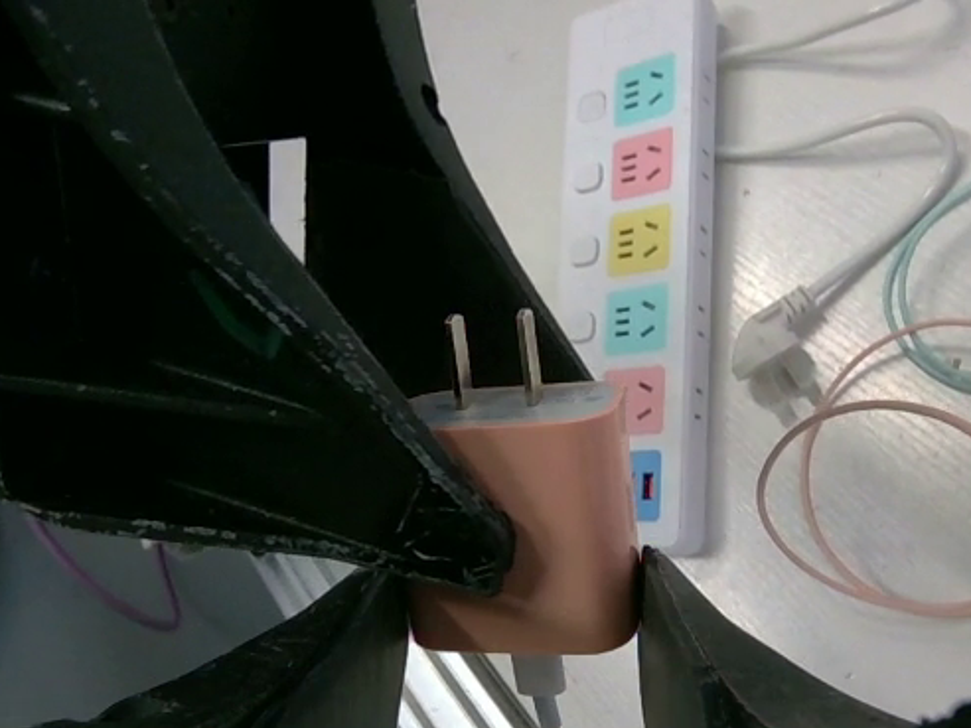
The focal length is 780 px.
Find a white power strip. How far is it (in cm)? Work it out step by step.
Location: (638, 192)
Edge pixels: (562, 273), (710, 277)
Size in pixels = √((710 - 562)² + (277 - 273)²) = 148 px
Actual size ≈ 7.8 cm
Depth = focal length × actual size / size in pixels = 780 × 7.8 / 148 = 41.1 cm
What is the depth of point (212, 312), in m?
0.11
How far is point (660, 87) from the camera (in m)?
0.40
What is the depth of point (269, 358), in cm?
11.3
